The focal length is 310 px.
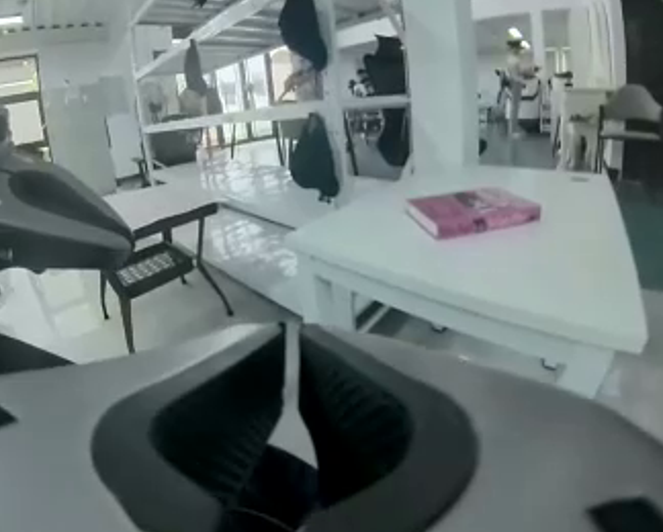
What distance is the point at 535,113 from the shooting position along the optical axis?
442.0cm

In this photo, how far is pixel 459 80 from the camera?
92.7 centimetres

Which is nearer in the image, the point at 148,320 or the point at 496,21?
the point at 148,320

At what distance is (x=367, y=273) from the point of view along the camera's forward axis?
528mm

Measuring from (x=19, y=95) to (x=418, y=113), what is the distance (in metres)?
5.61

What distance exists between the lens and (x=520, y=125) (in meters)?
4.62

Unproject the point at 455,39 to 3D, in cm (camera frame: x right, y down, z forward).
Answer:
(46.2, -75.6, 85.3)

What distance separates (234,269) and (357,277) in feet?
4.44

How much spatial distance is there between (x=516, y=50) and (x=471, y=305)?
6269 mm

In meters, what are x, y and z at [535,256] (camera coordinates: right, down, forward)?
(0.332, 0.001, 0.473)

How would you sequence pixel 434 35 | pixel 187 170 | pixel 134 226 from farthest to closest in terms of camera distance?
pixel 187 170, pixel 134 226, pixel 434 35

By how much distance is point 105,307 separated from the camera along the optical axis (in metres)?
1.58

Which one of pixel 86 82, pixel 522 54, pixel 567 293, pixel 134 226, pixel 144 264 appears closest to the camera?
pixel 567 293

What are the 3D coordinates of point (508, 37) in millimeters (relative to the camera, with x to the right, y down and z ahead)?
(3552, -4045, 4406)

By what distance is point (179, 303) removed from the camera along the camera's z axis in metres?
1.74

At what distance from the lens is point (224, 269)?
1767mm

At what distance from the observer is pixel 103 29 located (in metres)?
3.12

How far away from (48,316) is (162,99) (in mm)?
3985

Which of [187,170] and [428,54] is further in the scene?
[187,170]

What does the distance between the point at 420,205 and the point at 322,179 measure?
364mm

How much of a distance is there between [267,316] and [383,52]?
1653 mm

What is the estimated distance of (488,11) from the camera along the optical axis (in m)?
4.30
